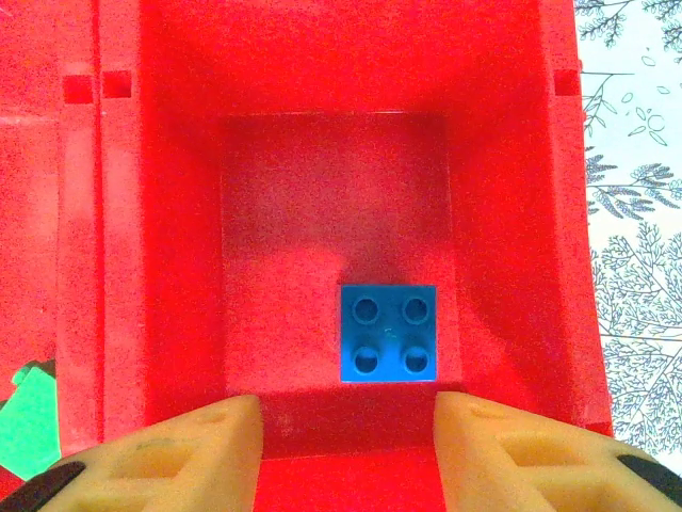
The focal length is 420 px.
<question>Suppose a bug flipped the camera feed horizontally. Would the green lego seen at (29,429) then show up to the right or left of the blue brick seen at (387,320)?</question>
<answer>Right</answer>
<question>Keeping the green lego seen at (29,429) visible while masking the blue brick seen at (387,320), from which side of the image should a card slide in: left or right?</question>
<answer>Right</answer>
